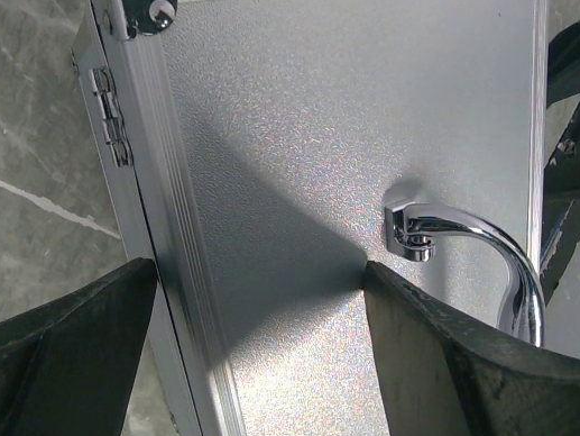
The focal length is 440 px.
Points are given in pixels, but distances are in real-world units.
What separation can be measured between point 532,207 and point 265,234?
0.122 metres

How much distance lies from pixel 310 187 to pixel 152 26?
0.061 m

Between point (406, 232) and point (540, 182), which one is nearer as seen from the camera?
point (406, 232)

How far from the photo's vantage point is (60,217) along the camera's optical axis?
245 millimetres

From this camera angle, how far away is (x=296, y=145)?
12.8 cm

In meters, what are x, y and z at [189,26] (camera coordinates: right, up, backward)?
(-0.025, 0.047, -0.107)

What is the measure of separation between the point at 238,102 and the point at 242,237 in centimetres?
3.7

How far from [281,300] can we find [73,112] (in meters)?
0.176

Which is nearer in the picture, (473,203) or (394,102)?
(394,102)

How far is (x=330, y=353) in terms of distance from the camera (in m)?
0.148

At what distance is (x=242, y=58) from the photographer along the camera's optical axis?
11.5 cm

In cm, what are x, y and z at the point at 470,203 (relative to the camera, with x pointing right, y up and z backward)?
(6.8, 0.5, -16.7)

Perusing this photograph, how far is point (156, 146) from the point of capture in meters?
0.110

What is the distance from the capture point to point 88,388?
0.324 ft

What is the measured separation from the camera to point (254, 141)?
0.122m

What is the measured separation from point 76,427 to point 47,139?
0.186m

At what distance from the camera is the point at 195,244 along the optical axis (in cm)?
12.0

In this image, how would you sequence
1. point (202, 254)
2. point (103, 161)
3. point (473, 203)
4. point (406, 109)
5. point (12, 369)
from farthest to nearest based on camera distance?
point (103, 161) → point (473, 203) → point (406, 109) → point (202, 254) → point (12, 369)

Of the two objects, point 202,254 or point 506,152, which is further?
point 506,152

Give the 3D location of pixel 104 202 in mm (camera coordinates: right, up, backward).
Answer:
(-109, 9, -255)

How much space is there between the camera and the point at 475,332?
0.088m

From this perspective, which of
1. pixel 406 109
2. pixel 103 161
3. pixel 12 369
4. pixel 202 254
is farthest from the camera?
pixel 103 161

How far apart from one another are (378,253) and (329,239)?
0.021 meters
